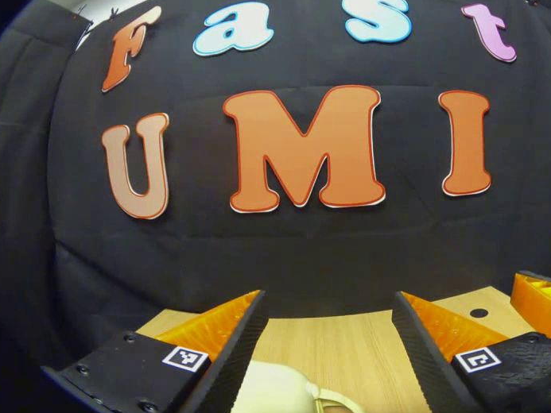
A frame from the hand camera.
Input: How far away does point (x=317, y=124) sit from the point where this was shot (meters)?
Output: 0.545 meters.
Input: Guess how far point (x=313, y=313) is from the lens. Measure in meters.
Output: 0.695 meters.
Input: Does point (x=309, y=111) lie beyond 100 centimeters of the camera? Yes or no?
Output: No.
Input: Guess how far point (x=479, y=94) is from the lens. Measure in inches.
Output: 16.9 inches.
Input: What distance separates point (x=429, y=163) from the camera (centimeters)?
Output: 51.8 centimeters.
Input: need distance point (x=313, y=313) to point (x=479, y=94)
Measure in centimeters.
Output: 85.3 centimeters.
